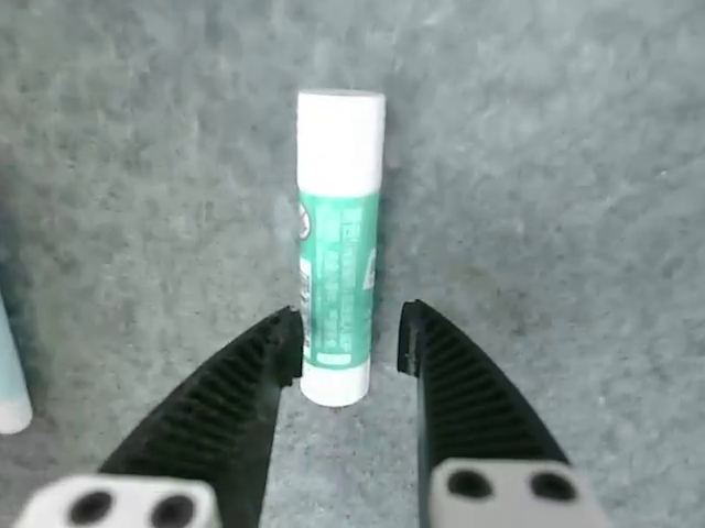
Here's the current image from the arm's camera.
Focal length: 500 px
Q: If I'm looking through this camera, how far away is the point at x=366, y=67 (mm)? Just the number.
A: 118
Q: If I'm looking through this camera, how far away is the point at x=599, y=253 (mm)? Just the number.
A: 134
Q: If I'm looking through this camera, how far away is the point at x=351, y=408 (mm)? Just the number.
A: 158
